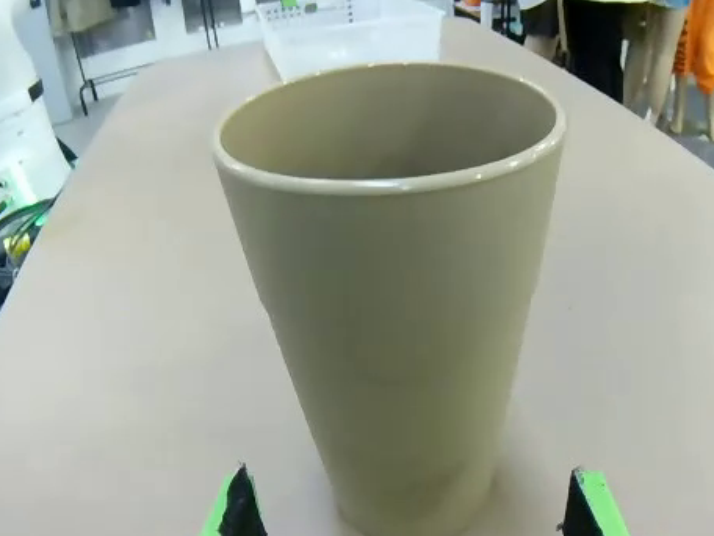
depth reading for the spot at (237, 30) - 355.6cm.
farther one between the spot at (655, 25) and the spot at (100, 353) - The spot at (655, 25).
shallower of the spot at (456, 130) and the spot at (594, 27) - The spot at (456, 130).
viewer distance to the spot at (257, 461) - 24.1cm.
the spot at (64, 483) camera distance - 23.8cm.
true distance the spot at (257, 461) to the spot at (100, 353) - 13.4cm.
